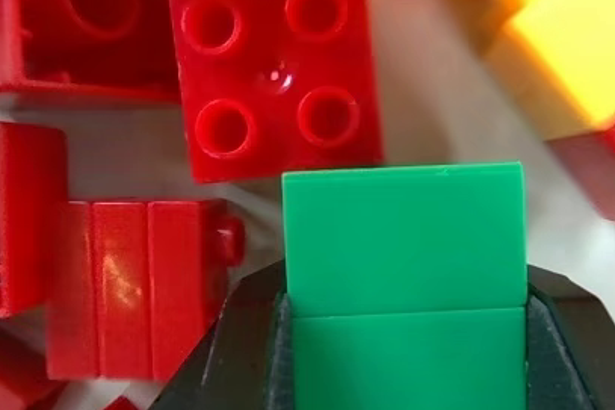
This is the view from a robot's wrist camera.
will need to grip the green block at (390, 239), how wide is it
Answer: Roughly 1.9 cm.
What's the physical length of the green block at (390, 239)?
Answer: Roughly 3.2 cm.
